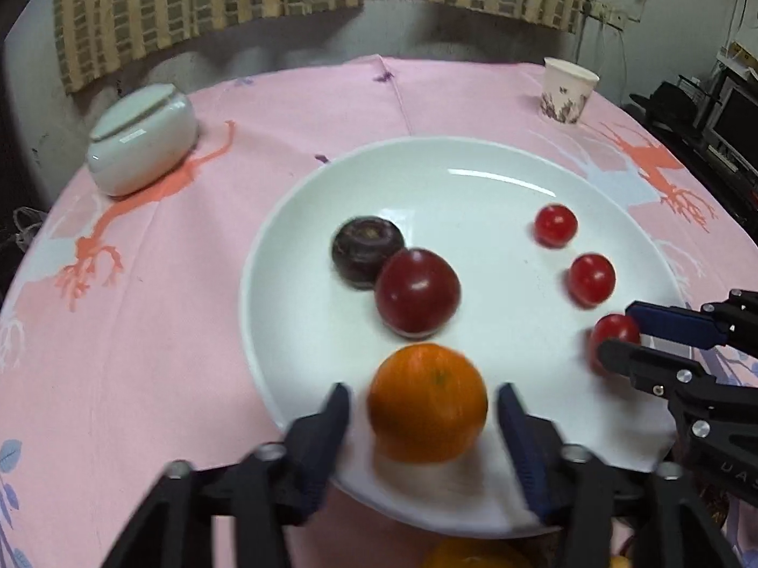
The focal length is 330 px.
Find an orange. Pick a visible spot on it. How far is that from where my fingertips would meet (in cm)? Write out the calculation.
Where the fingertips would meet: at (420, 390), depth ≈ 13.1 cm
Orange: at (427, 403), depth ≈ 10.4 cm
Forward = object depth - fingertip depth = 10.4 - 13.1 = -2.7 cm
Right of the fingertips ≈ 0.2 cm
Down from the fingertips ≈ -0.3 cm
Distance = √(forward² + right² + down²) = √((-2.7)² + 0.2² + (-0.3)²) = 2.7 cm
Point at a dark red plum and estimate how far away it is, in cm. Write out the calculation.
Position in the image: (417, 292)
Edges: (384, 324), (446, 261)
Apparent size = √((446 - 384)² + (324 - 261)²) = 88 px
Actual size ≈ 4.0 cm
Depth = focal length × actual size / apparent size = 330 × 4.0 / 88 = 15.0 cm
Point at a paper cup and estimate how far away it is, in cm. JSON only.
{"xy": [567, 89], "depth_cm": 30.7}
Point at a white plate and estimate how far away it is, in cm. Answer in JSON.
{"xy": [475, 177], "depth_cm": 23.5}
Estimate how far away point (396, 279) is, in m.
0.142
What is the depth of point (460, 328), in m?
0.172
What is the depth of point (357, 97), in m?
0.332
